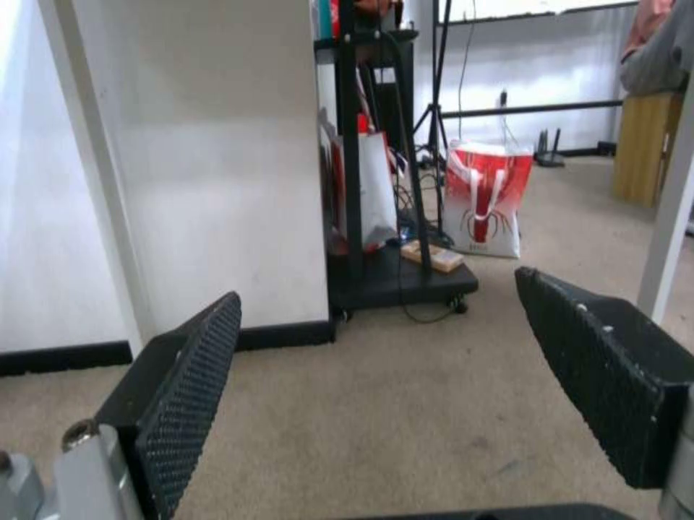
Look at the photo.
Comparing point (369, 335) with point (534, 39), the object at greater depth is point (534, 39).
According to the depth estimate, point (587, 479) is 56.3 cm from the camera.
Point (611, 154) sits 294.2 cm from the camera.
